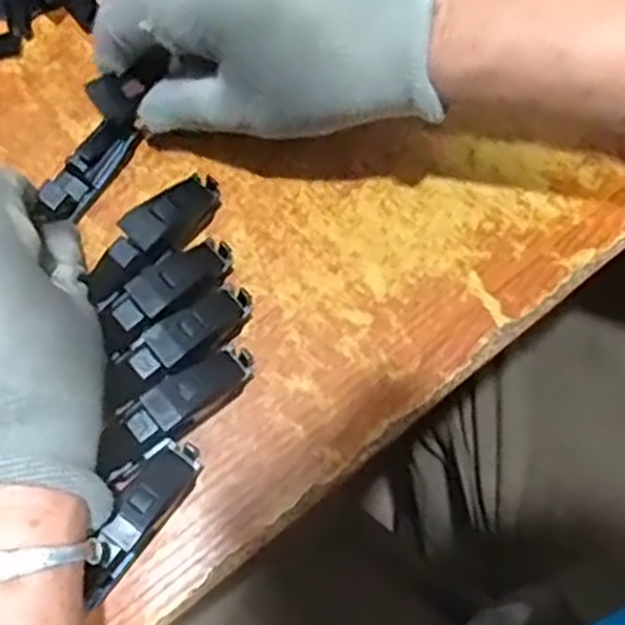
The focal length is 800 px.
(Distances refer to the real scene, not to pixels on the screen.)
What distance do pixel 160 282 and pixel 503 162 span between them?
161mm

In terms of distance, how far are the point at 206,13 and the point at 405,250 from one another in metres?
0.128

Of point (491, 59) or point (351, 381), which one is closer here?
point (491, 59)

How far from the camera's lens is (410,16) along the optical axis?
0.284 m

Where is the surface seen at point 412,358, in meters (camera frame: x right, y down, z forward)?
(0.041, 0.020, 0.339)

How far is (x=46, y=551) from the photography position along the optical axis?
247mm

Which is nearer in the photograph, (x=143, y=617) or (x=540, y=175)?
(x=143, y=617)

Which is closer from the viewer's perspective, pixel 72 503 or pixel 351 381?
pixel 72 503

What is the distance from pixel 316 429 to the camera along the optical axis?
0.325 metres

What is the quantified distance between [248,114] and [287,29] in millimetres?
35

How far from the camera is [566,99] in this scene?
0.292 metres

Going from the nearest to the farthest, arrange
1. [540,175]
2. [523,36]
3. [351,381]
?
[523,36], [351,381], [540,175]

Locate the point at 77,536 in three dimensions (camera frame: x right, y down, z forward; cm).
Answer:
(-7.8, 7.4, 25.6)

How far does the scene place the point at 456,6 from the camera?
0.289 metres

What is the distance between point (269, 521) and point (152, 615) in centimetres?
5.9

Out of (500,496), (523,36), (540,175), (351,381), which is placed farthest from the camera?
(500,496)

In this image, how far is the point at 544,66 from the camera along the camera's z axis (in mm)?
287

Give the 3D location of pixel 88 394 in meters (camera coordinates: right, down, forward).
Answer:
(-0.078, 0.029, 0.274)

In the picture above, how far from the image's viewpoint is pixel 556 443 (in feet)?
1.563

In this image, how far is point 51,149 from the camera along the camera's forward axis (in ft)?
1.178

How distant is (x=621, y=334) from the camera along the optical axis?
506 millimetres

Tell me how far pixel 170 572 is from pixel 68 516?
66 millimetres

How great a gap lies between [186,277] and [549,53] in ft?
0.501
